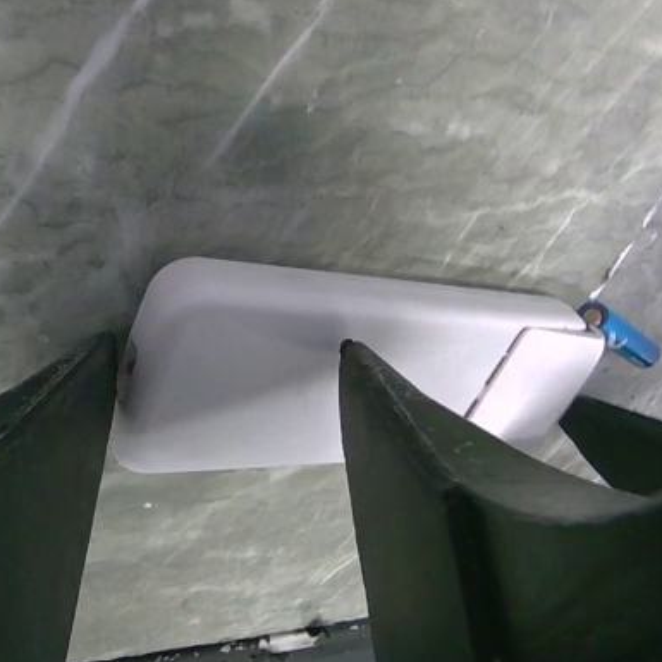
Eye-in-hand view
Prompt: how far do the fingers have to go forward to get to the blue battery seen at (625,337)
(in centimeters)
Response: Approx. 4.1 cm

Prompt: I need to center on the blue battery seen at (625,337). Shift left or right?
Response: Right

